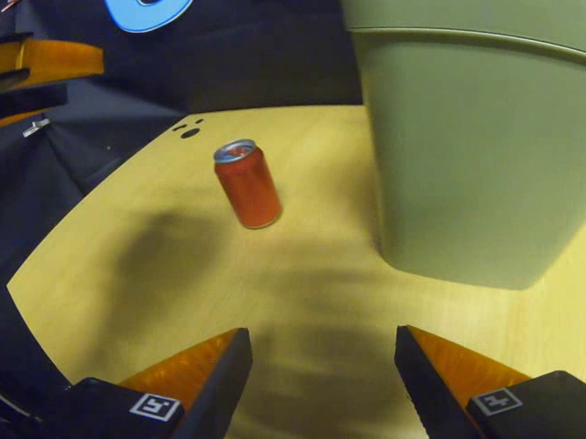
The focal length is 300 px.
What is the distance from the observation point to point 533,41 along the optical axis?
3.13 inches

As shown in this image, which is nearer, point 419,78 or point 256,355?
point 419,78

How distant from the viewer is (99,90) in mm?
700

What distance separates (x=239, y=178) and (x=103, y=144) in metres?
0.83

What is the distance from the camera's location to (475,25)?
0.09 m

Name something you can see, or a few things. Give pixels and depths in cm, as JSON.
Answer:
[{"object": "pop can", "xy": [249, 183], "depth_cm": 34.1}, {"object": "worktop", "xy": [318, 312], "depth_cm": 26.9}, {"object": "garbage bin", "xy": [491, 148], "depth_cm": 14.3}]

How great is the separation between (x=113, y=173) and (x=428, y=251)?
774 mm

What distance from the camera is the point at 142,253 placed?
16.05 inches

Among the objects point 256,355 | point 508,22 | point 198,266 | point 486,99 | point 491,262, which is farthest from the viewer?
point 198,266

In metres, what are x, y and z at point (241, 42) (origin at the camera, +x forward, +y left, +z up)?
(0.511, 0.120, 0.423)

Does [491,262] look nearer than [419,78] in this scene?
No

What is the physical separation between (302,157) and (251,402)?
41.5 cm

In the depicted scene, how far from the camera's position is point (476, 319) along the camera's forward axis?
0.21 m

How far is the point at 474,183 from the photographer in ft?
0.55

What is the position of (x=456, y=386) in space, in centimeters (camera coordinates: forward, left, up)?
(7.8, -5.7, -7.0)

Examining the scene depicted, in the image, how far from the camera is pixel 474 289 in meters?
0.23

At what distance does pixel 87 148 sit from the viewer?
0.83 meters

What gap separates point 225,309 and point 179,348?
0.08 meters
